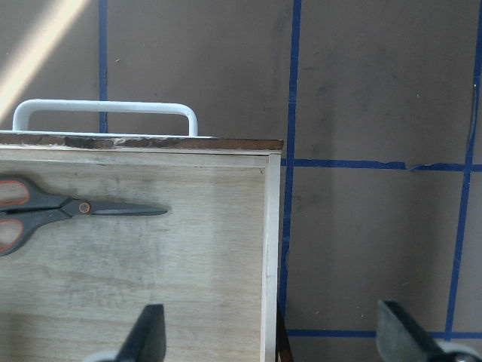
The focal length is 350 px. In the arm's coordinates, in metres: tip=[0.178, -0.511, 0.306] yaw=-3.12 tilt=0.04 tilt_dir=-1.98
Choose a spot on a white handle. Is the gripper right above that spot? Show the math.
White handle: at (31, 105)
Going straight down, the gripper lands at: (252, 227)
Gap right in the image ≈ -0.196 m
Gap up in the image ≈ 0.121 m
Image right, in the arm's axes = (cos(yaw), sin(yaw)) = (cos(-3.12), sin(-3.12)) = (-1.000, -0.022)
Image up, in the arm's axes = (-sin(yaw), cos(yaw)) = (0.022, -1.000)
Move = gap right × image right + gap up × image up = -0.196 × (-1.000, -0.022) + 0.121 × (0.022, -1.000) = (0.199, -0.117) m
Target = tip + move = (0.178, -0.511) + (0.199, -0.117) = (0.377, -0.628) m
Distance to move = √(0.199² + (-0.117)²) = 0.231 m
Lined up (within 0.02 m)? 0.231 ≥ 0.02, so no
